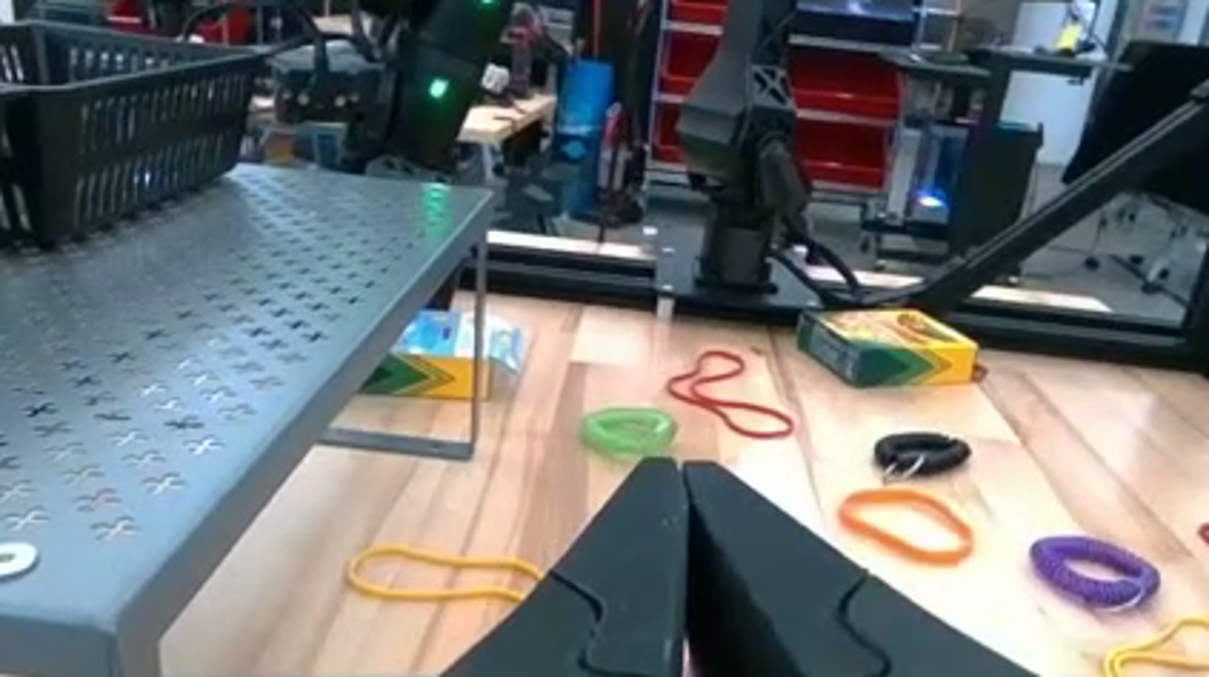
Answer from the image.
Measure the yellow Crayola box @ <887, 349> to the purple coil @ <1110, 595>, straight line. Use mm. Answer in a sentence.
The direct distance between the yellow Crayola box @ <887, 349> and the purple coil @ <1110, 595> works out to 237 mm.
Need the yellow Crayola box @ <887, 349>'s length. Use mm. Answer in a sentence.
The real-world length of the yellow Crayola box @ <887, 349> comes to approximately 115 mm.
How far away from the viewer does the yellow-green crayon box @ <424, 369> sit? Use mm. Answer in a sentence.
From the viewpoint of this photo, the yellow-green crayon box @ <424, 369> is 526 mm away.
